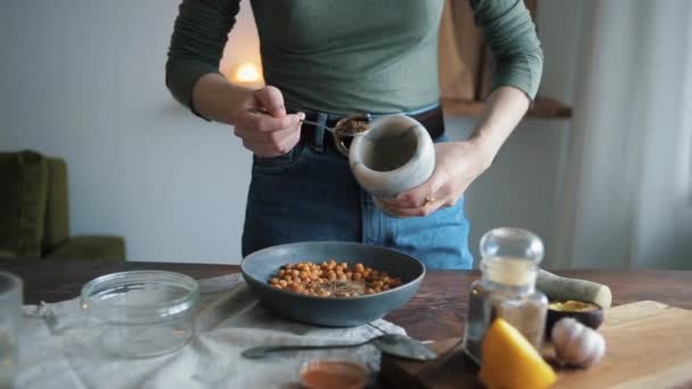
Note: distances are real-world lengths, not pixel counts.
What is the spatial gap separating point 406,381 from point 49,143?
93.3 inches

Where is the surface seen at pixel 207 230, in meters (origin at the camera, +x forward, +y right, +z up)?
(2.66, -0.59, -0.15)

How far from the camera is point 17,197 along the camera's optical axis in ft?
7.82

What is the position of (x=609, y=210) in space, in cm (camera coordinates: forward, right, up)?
(204, 87, -5)

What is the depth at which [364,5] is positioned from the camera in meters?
1.06

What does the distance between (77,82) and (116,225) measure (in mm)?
618

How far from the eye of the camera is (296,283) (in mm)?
877

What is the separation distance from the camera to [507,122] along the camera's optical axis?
1076mm

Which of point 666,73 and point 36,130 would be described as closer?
point 666,73

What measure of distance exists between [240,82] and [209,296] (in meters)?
1.56

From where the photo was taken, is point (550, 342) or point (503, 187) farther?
point (503, 187)

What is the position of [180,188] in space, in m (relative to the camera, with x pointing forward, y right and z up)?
(2.63, -0.70, 0.03)

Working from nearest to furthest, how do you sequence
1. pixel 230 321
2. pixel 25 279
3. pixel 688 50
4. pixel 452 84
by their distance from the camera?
pixel 230 321 < pixel 25 279 < pixel 688 50 < pixel 452 84

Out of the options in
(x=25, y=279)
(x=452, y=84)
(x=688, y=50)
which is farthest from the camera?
(x=452, y=84)

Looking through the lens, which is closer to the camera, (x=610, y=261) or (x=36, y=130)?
(x=610, y=261)

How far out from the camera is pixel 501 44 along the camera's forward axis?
3.79ft

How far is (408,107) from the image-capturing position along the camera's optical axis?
112cm

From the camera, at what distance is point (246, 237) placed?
117 centimetres

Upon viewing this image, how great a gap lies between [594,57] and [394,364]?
5.51ft

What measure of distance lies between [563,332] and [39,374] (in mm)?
577

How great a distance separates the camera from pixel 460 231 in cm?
117

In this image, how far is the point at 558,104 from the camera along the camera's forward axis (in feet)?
7.43

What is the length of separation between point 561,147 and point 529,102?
1.38 m
